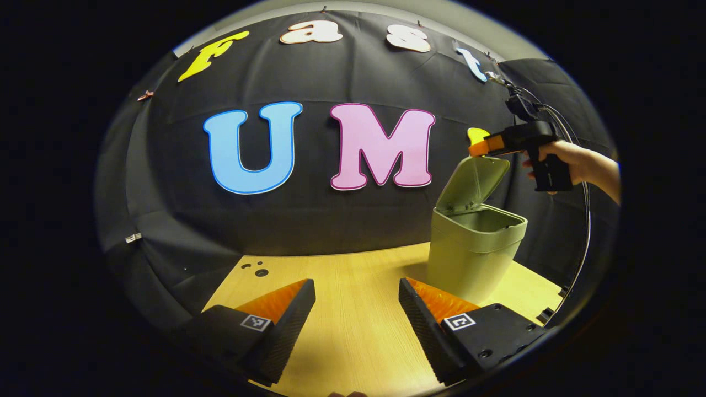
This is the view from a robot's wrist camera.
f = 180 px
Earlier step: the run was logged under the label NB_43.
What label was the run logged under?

The run was logged under the label NB_43.

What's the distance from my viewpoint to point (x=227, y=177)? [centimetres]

approximately 44.8 centimeters

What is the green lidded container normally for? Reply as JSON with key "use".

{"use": "holding rubbish"}

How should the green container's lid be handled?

Move it gently on its hinge while keeping the container steady so it doesn't tip over.

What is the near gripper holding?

Nothing, its jaws are empty

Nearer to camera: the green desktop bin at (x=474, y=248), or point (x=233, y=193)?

the green desktop bin at (x=474, y=248)

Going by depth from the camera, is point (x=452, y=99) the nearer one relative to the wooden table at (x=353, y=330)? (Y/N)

N

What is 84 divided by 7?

It's 12

